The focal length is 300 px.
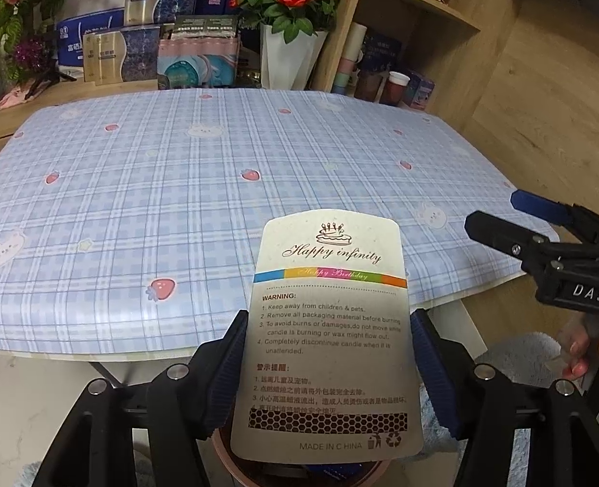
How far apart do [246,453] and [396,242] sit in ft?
0.361

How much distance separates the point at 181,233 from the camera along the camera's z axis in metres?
0.314

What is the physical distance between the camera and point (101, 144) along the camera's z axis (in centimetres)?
40.0

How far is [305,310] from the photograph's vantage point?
11.1 cm

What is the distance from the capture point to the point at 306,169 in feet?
1.453

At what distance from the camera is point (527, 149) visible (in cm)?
64.6

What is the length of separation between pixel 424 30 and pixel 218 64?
30.36 inches

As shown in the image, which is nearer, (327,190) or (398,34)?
(327,190)

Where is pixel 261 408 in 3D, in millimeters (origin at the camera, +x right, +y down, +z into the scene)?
(-14, 55, 88)

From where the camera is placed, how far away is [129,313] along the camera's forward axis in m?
0.240

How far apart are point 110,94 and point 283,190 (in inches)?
24.93

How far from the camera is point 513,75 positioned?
2.064 ft

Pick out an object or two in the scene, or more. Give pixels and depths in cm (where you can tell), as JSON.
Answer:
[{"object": "bin", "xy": [255, 475]}, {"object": "candle card", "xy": [327, 340], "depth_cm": 10.3}]

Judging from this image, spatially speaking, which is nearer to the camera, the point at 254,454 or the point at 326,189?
the point at 254,454

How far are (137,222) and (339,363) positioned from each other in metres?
0.303

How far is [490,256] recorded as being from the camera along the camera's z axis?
39.2cm

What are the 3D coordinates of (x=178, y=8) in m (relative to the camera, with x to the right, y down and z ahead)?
(-0.364, -0.648, 0.582)

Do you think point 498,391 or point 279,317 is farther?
point 279,317
